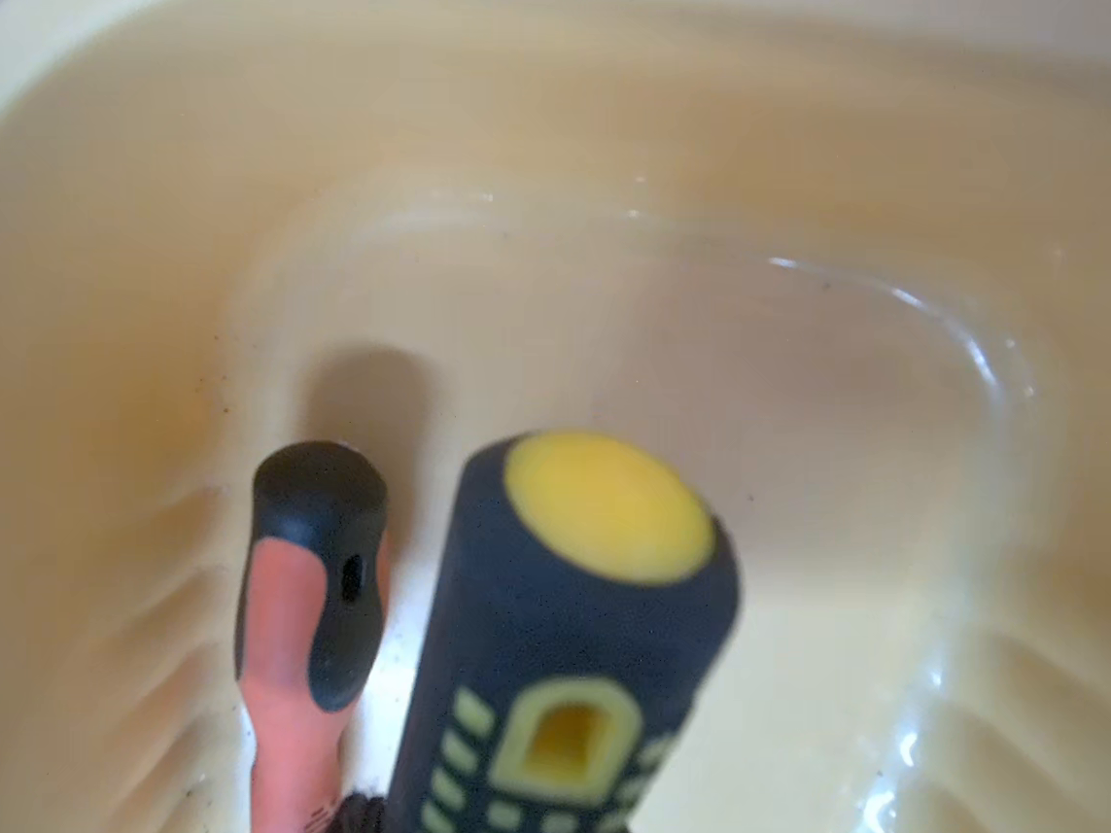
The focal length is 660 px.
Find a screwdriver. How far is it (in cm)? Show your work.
Position in the image: (308, 627)
Endpoints: (234, 655), (368, 671)
Size in the image = √((368 − 234)² + (671 − 655)²) = 135 px
Actual size ≈ 2.2 cm
Depth = focal length × actual size ÷ size in the image = 660 × 2.2 ÷ 135 = 10.8 cm
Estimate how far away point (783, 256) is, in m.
0.11
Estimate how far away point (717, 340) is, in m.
0.11
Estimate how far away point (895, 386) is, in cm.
11.0
